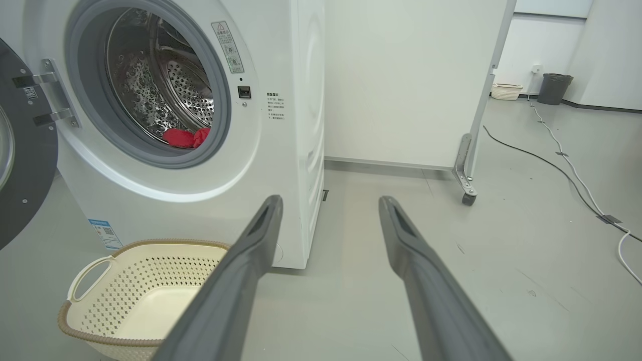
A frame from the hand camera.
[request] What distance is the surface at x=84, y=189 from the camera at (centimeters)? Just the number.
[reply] 55.1
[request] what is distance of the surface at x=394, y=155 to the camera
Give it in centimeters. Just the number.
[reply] 102.6
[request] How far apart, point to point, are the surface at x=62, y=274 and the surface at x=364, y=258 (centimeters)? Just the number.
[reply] 80.5
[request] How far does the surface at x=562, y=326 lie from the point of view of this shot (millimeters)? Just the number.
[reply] 506
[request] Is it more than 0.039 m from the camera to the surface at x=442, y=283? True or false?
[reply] True.
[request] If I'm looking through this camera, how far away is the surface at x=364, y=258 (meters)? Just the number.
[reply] 0.678
